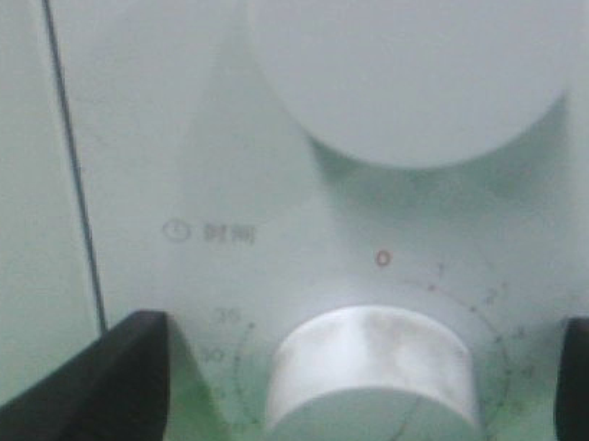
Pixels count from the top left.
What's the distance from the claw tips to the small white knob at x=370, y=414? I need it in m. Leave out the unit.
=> 0.011
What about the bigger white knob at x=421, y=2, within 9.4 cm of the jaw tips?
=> Yes
